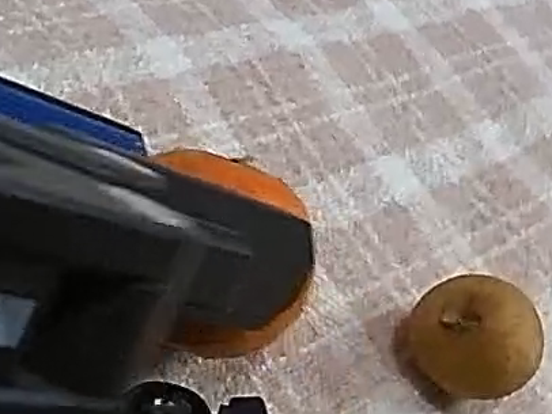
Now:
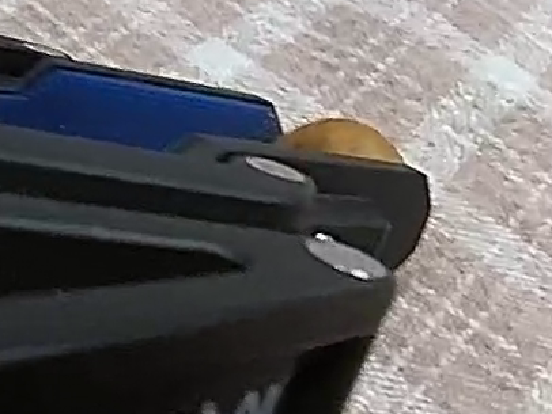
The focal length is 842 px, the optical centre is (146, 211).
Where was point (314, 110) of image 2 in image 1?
[464, 252]
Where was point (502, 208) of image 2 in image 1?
out of view
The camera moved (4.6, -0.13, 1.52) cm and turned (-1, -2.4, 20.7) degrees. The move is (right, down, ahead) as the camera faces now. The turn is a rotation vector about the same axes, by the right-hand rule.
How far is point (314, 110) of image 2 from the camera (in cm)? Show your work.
In image 1: (464, 252)
Lens distortion: too large to triangulate
Depth by eye ≈ 16.9 cm
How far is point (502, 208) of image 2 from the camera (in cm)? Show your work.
In image 1: out of view, so can't triangulate
Depth by eye ≈ 15.1 cm
